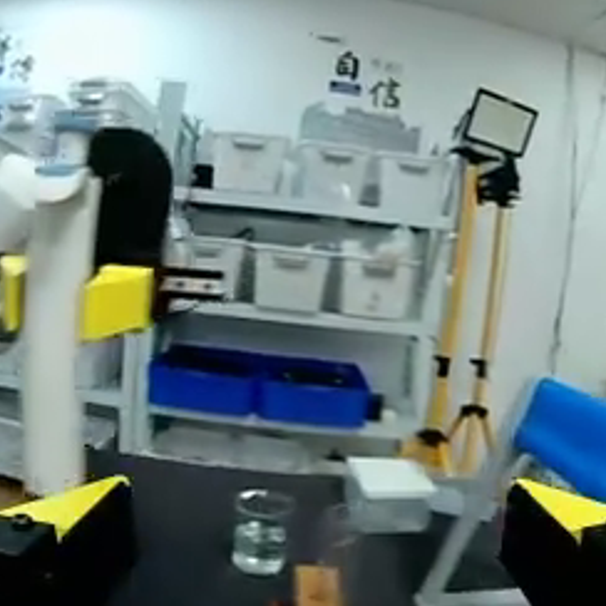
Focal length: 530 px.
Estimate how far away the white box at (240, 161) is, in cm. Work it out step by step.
Real span ~ 25.8 cm
Opposite edges: (215, 159), (282, 165)
Apparent span = sqrt((282 - 215)**2 + (165 - 159)**2) = 67 px
Depth = focal length * real span / apparent span = 530 * 25.8 / 67 = 204.1 cm
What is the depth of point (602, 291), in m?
2.662
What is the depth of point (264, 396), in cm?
192.5
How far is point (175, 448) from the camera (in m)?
2.146
